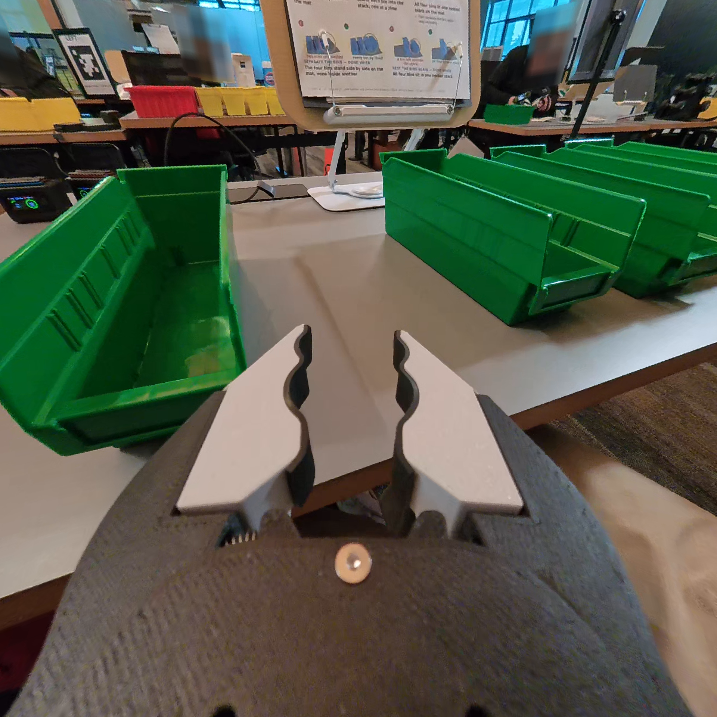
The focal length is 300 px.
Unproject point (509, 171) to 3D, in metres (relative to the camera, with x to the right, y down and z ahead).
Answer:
(0.172, -0.213, 0.343)

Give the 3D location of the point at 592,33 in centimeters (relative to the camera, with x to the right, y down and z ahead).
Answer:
(80.3, -111.9, 103.4)

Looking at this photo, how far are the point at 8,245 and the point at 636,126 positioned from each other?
354.3 centimetres

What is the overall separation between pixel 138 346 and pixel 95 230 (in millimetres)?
90

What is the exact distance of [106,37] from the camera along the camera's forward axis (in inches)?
189.07

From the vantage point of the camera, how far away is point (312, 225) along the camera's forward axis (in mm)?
486

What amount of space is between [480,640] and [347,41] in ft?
2.024

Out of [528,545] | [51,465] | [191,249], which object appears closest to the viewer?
[528,545]

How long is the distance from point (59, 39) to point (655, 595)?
323.6 cm

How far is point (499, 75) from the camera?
2.478 metres

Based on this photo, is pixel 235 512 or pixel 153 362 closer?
pixel 235 512

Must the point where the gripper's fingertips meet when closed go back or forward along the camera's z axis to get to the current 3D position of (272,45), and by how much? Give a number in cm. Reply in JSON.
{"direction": "forward", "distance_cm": 25.1}

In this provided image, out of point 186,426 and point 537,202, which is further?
point 537,202

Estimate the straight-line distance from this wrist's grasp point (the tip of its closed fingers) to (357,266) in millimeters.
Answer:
248

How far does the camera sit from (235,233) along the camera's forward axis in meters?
0.456

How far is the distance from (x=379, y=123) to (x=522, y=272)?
0.380 metres

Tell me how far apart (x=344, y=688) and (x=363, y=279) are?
343 millimetres

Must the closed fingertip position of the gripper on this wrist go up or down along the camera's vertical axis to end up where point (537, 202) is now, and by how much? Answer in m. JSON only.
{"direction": "up", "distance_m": 0.151}

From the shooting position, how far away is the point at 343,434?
19.7cm

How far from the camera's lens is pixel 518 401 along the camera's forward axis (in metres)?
0.219

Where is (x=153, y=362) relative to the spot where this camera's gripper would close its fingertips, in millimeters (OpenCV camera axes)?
(-165, 17, 90)

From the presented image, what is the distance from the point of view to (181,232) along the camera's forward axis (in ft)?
1.147

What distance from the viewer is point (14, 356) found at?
136 millimetres

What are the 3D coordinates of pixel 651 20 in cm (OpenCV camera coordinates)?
(450.6, -519.6, 462.7)

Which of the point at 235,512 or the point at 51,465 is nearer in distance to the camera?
the point at 235,512

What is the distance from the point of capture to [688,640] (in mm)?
201

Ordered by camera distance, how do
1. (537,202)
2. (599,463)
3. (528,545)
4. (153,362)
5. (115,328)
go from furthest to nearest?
1. (537,202)
2. (599,463)
3. (153,362)
4. (115,328)
5. (528,545)
